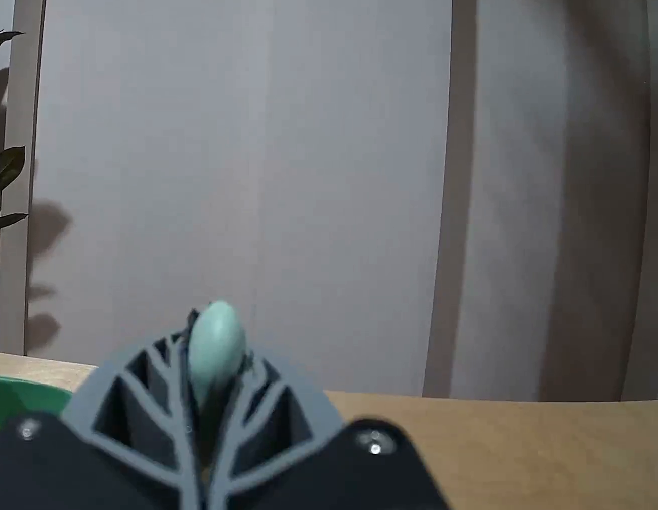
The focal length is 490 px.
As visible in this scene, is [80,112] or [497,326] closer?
[80,112]

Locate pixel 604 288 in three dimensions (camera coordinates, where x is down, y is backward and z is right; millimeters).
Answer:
(118, -1750, 928)

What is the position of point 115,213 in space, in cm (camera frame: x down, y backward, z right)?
(-12.6, -151.0, -68.5)

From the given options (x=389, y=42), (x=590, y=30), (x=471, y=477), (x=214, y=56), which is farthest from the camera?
(x=590, y=30)

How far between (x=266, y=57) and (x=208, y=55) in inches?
7.46

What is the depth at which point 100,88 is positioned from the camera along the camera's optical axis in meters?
1.448

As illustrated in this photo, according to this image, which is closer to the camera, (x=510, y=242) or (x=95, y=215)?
(x=95, y=215)

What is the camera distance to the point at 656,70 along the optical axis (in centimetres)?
163.8

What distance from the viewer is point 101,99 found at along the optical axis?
1454mm

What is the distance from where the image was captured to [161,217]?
153.1 centimetres

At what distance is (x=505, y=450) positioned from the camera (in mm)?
407

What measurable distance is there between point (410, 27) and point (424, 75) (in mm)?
142

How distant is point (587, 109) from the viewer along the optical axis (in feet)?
5.476

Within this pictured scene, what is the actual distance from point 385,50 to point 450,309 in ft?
2.755

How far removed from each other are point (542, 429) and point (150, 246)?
1.337 metres

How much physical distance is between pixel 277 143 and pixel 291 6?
15.52 inches

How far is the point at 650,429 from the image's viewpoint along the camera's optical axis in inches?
17.72

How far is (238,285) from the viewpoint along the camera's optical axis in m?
1.590

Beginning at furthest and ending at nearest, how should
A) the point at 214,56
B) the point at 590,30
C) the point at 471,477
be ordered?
the point at 590,30 → the point at 214,56 → the point at 471,477

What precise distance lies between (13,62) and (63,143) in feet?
1.025

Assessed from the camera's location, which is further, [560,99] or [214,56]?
[560,99]

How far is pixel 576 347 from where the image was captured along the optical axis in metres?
1.762

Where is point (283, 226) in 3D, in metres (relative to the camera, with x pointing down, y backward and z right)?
(-0.076, -1.404, -0.118)
